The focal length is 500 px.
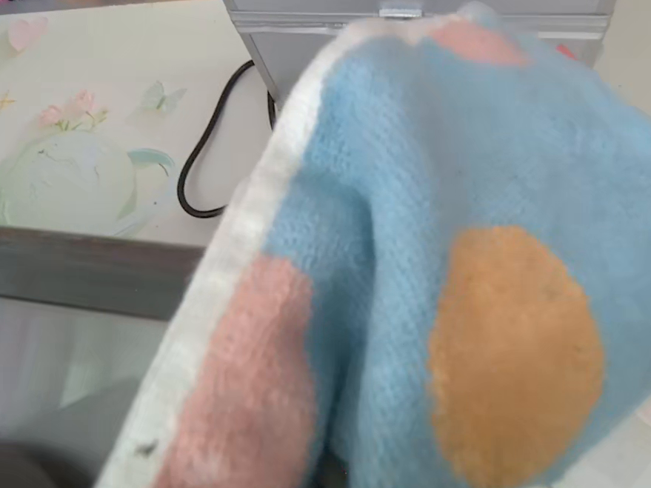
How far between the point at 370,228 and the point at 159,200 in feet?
1.334

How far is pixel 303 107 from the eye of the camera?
0.309 ft

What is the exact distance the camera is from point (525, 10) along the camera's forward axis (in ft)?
0.963

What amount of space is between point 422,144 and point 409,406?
4.3cm

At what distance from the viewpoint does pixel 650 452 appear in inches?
12.25

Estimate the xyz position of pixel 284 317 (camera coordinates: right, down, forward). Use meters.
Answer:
(-0.006, 0.010, 0.081)

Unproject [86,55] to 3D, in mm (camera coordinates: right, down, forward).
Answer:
(-264, -198, 557)

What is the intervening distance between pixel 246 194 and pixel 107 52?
550mm

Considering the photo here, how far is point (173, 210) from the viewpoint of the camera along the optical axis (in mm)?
454

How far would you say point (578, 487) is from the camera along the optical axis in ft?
1.033

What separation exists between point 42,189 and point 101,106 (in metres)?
0.096

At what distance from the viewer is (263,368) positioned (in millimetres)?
78

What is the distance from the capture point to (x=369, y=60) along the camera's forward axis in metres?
0.096

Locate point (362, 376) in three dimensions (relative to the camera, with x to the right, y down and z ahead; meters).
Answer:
(0.006, 0.020, 0.083)

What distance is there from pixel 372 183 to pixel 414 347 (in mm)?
28

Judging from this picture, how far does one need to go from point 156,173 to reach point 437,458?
17.28 inches

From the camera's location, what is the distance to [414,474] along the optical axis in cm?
8.0

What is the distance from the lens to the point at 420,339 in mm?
82
